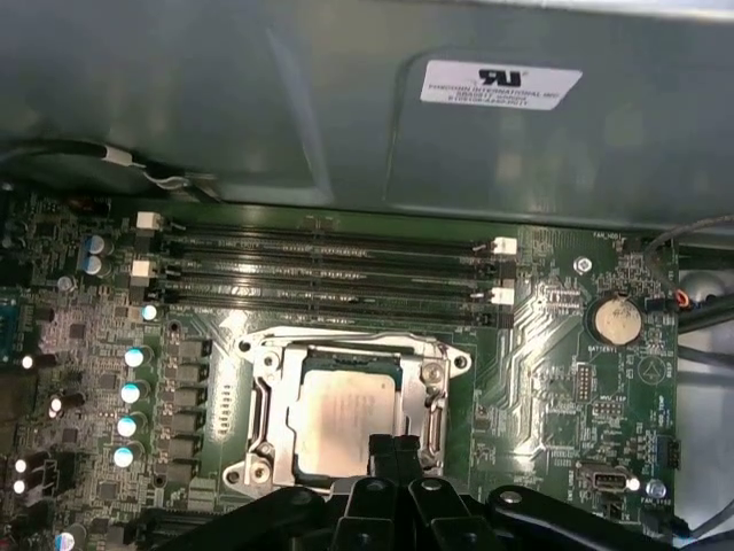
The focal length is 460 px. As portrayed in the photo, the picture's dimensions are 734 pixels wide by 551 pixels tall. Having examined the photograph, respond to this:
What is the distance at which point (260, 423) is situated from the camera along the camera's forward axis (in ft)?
0.629

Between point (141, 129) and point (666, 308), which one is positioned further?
point (666, 308)

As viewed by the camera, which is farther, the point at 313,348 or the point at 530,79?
the point at 313,348

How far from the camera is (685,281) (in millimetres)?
218

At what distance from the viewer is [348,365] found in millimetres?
195

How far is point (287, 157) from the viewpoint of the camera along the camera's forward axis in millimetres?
154

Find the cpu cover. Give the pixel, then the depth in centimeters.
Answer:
(350, 346), 19.7 centimeters

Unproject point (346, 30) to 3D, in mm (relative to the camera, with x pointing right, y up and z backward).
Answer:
(-3, 44, -80)

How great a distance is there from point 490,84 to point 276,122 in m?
0.059

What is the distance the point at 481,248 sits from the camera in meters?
0.196

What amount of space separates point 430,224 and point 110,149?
0.419 feet

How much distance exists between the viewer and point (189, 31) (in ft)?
0.280

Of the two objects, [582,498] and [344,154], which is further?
[582,498]

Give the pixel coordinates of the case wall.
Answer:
[344, 103]

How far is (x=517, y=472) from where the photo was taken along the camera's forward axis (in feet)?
0.640

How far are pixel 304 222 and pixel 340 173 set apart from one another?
0.046 meters

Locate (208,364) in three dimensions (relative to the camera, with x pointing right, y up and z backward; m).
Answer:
(-0.068, -0.036, -0.197)

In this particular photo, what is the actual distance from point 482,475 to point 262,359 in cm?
10.7

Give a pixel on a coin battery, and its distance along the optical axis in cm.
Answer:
[614, 319], 19.5 cm

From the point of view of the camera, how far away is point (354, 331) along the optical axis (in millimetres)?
199
